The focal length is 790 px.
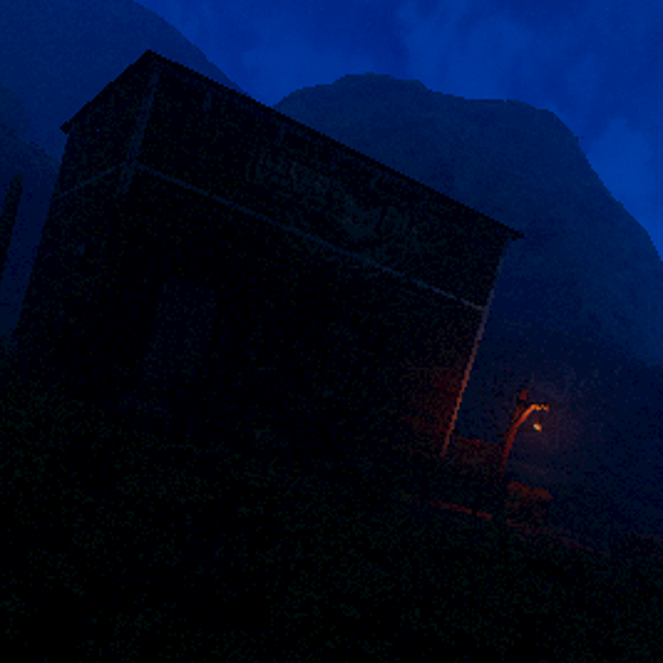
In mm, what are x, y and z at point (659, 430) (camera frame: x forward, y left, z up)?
(35172, -13922, -4470)

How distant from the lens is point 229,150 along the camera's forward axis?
698 inches

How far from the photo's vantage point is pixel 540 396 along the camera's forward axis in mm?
36593

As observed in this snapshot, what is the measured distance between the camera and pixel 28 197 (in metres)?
45.2

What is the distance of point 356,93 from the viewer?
227 ft

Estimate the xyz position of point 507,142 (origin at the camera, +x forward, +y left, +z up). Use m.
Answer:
(66.89, -13.49, 14.30)

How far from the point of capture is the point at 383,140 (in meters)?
59.7

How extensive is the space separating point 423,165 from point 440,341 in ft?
125

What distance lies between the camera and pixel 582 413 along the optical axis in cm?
3561

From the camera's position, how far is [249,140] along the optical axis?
1797cm

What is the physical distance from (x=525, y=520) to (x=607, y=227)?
42917mm

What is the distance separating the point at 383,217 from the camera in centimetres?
1981

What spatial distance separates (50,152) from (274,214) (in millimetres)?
63213

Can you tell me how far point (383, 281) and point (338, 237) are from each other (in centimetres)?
163

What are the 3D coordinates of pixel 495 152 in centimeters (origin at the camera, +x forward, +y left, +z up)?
(6509, -1222, 1321)

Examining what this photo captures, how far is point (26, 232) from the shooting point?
4374 centimetres
